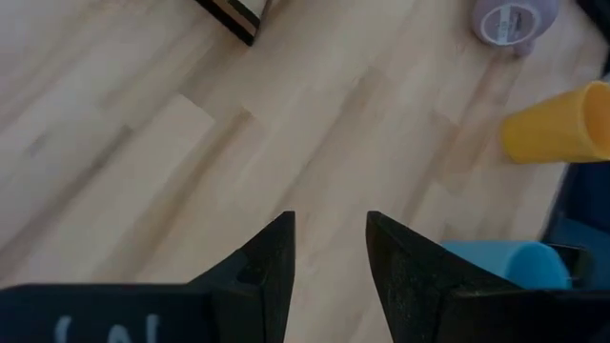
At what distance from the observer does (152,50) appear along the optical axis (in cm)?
27.0

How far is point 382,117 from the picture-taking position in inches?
13.74

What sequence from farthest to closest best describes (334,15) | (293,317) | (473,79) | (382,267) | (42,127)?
(473,79)
(334,15)
(293,317)
(42,127)
(382,267)

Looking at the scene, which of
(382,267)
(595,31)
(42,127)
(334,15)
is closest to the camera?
(382,267)

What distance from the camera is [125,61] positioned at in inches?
10.30

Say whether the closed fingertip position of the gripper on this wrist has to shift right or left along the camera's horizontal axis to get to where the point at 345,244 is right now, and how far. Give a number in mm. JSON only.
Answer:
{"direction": "right", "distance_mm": 30}

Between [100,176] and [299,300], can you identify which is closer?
[100,176]

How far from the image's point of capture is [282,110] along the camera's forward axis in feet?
1.01

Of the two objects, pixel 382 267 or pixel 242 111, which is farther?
pixel 242 111

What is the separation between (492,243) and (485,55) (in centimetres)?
26.7

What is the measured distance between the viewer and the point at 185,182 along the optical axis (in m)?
0.27

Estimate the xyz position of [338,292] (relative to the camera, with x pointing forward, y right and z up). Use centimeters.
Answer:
(31.1, 3.2, -11.9)

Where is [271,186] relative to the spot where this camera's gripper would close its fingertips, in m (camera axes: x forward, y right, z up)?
(0.187, -0.044, 0.008)

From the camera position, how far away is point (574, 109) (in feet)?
1.07

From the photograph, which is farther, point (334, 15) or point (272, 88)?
point (334, 15)

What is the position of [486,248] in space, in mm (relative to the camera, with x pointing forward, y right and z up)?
(297, 174, -71)

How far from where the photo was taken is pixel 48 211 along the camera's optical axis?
0.766 feet

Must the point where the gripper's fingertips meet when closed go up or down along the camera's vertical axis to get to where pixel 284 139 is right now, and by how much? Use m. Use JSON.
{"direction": "up", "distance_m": 0.054}

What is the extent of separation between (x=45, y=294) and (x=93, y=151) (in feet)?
0.85

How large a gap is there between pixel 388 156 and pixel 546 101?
21.0 cm

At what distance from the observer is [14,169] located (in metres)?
0.23

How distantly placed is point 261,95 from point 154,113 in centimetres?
9.7

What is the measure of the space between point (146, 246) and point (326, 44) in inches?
10.42

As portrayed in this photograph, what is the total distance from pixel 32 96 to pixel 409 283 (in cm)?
30.0

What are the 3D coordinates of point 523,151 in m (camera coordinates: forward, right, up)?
(0.391, 0.277, 0.029)

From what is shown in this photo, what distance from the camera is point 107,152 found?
0.822 feet

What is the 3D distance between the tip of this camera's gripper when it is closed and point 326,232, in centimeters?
20.7
